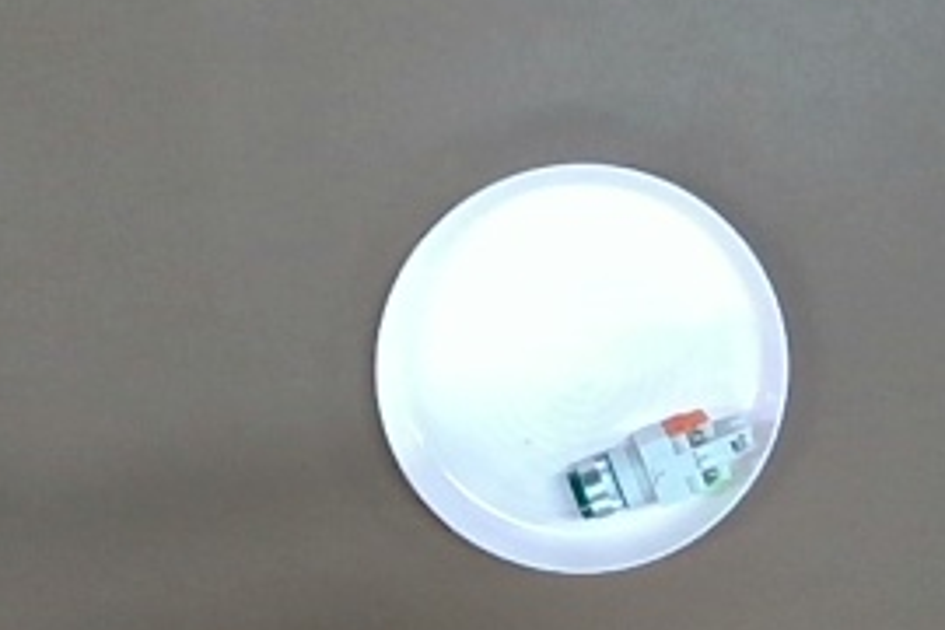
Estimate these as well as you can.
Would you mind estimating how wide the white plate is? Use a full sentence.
The breadth of the white plate is about 0.185 meters.
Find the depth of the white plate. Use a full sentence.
The image puts the white plate at a depth of 0.618 meters.
